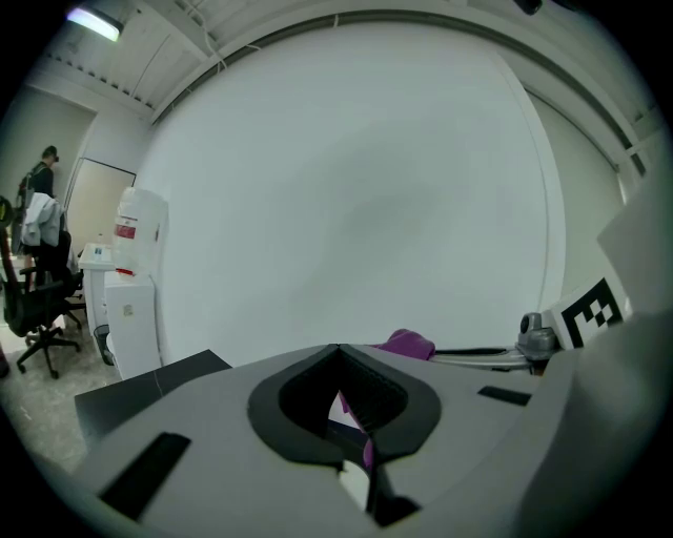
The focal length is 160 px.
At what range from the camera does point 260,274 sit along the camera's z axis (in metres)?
0.40

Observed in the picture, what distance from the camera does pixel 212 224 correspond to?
464 millimetres

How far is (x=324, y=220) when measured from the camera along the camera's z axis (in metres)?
0.35

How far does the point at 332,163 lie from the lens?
0.35 meters

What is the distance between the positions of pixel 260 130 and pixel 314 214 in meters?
0.43

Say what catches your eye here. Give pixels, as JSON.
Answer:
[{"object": "cloth", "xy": [406, 343]}]

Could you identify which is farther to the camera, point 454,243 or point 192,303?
point 192,303

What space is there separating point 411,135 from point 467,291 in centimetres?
38.6

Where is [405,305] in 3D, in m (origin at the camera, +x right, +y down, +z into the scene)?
(0.140, 0.075, 0.310)

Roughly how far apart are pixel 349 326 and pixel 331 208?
10.60 inches

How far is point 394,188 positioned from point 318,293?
0.29 metres

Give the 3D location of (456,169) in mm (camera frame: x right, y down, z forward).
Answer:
(269, -226, 275)

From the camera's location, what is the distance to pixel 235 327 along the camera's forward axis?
16.79 inches

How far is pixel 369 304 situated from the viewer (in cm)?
32.8

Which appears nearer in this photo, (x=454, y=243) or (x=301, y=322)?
(x=454, y=243)

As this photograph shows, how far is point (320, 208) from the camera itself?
35.8 centimetres

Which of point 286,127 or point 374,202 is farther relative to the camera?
point 286,127

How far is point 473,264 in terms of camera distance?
0.897ft
